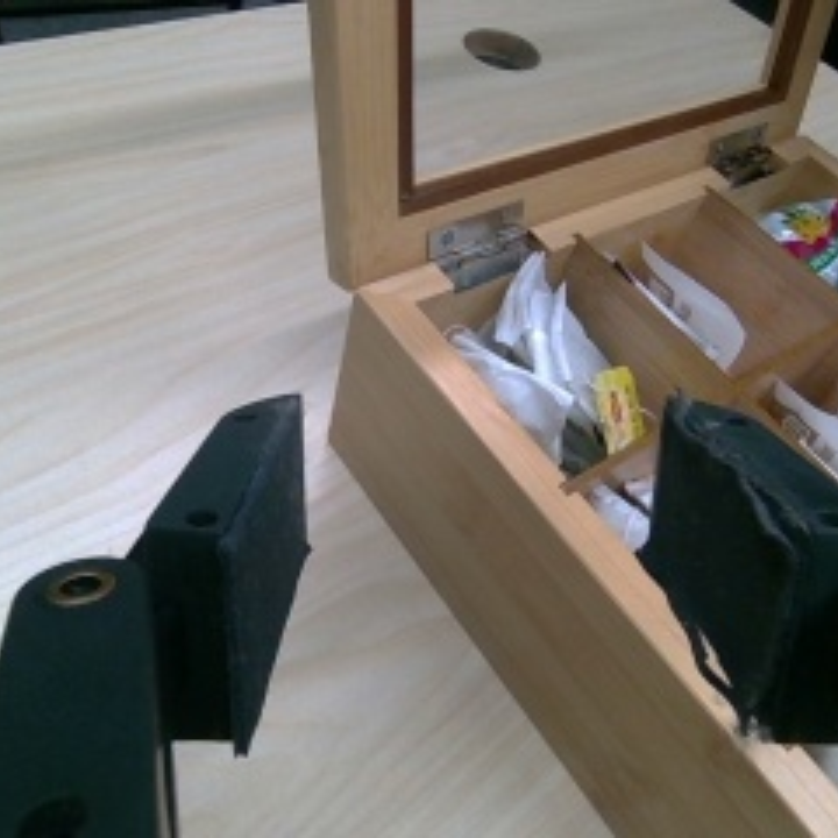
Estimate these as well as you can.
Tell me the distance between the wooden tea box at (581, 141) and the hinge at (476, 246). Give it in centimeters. Straight line: 5.6 cm.
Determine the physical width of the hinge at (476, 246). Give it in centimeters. I'd estimate 1.9 cm.
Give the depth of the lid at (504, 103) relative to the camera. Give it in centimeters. I'd estimate 43.2 cm.
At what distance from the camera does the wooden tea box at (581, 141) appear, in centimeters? 25.0 cm.
